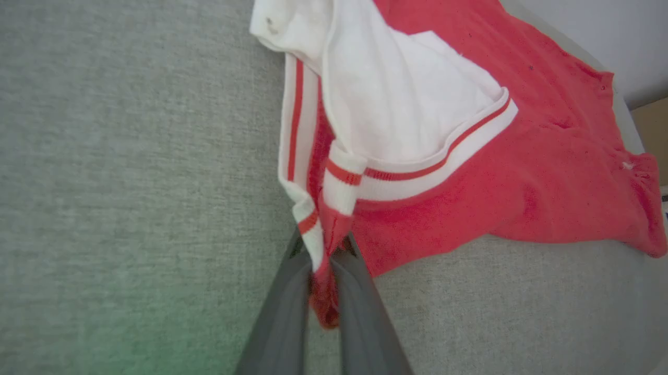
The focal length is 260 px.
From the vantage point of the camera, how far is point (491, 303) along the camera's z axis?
0.148 m

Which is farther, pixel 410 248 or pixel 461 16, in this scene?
pixel 461 16

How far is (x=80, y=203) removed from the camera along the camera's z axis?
3.05 inches

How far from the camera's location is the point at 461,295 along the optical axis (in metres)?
0.138

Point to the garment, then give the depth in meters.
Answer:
(470, 172), 0.155 meters

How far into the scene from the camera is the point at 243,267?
0.095 meters

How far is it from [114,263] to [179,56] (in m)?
0.081

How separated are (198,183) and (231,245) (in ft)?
0.085

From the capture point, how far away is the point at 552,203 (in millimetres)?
183

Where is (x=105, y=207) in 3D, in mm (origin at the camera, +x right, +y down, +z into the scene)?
(-74, 3, 80)

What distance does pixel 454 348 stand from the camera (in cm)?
13.1

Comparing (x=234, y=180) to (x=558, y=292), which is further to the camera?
(x=558, y=292)

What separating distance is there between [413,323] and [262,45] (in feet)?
0.495

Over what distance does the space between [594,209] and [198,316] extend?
0.983 feet

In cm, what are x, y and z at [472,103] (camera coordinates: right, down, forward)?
(8.8, -6.1, 15.9)

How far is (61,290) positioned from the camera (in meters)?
0.072

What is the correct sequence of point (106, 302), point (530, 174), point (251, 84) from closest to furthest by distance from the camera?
point (106, 302)
point (251, 84)
point (530, 174)

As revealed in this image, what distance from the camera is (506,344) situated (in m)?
0.149
